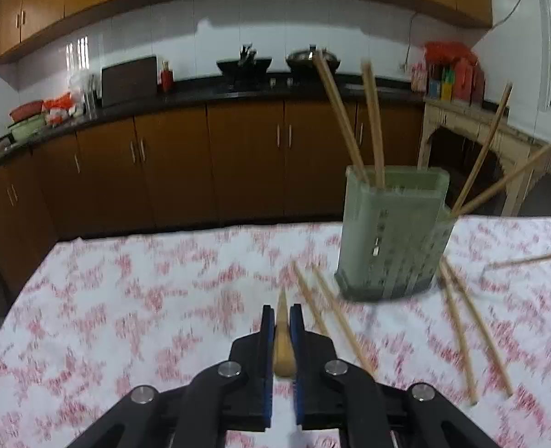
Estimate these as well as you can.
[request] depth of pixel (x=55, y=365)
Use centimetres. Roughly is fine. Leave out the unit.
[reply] 22
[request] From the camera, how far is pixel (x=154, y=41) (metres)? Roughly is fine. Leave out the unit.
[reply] 1.50
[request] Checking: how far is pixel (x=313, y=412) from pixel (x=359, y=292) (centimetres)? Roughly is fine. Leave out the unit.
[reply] 27
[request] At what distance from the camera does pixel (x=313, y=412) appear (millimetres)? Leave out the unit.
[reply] 60
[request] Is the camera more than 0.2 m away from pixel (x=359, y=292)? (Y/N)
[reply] Y
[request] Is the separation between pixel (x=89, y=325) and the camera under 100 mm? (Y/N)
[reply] N
